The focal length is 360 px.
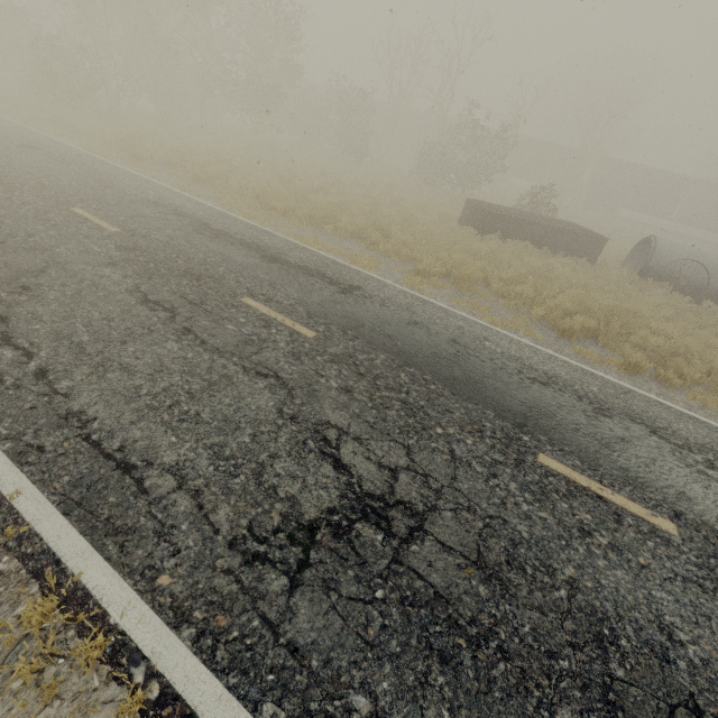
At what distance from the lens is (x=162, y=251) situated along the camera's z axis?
6.86 meters

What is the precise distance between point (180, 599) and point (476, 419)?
12.1 ft

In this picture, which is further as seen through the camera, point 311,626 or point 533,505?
point 533,505

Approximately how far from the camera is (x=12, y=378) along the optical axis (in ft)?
12.3

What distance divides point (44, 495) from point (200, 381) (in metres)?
1.70

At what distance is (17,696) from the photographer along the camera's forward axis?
2088 millimetres

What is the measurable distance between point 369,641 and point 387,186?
20828mm

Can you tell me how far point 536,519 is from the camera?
3.62 meters

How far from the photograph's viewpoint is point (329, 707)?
7.29ft

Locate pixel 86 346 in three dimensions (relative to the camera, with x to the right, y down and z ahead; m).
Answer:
(-3.29, -0.16, 4.34)

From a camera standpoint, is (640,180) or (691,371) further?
(640,180)

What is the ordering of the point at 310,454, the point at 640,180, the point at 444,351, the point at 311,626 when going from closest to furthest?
the point at 311,626 → the point at 310,454 → the point at 444,351 → the point at 640,180

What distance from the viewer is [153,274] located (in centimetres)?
607

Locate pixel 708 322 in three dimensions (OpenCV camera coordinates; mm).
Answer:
(10944, -1142, 11242)

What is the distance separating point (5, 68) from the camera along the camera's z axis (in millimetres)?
23266

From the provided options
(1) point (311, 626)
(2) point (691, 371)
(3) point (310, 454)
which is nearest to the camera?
(1) point (311, 626)

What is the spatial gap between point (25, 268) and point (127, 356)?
9.22 ft

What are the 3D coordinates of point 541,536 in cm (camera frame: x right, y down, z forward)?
(176, 172, 347)

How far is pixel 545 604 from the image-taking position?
2963 millimetres

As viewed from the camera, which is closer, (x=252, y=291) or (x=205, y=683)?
(x=205, y=683)

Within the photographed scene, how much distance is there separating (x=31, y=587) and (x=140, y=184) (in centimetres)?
1127

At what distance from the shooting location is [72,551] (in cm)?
262
